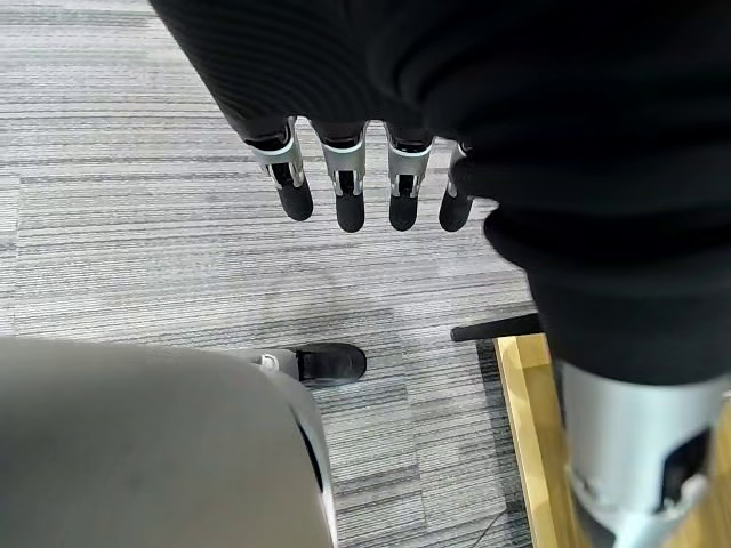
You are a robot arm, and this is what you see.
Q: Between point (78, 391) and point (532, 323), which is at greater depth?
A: point (532, 323)
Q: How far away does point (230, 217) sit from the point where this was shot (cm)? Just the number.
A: 55.0
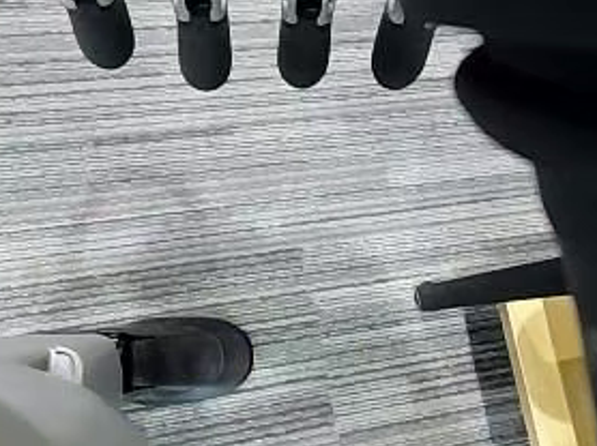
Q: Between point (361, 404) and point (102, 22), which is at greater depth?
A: point (361, 404)
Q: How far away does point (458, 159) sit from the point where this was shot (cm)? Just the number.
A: 61.9
